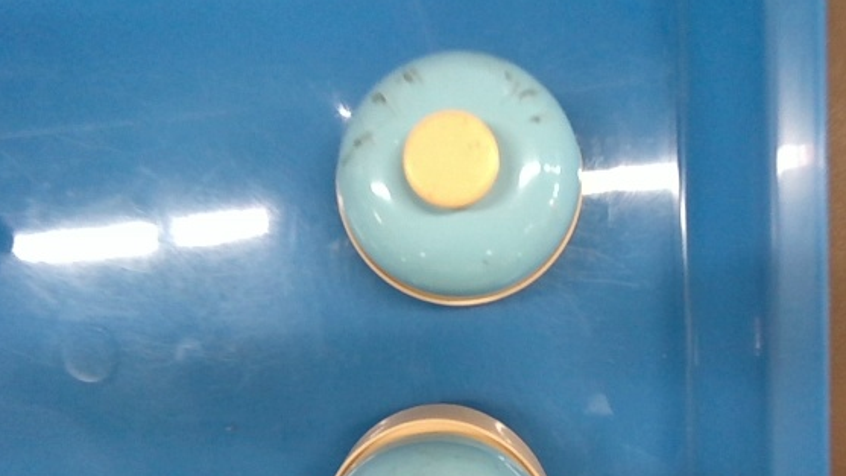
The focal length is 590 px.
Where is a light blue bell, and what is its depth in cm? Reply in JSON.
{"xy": [457, 177], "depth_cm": 12.2}
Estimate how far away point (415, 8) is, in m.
0.162
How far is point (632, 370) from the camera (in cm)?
16.5
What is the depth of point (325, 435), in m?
0.169
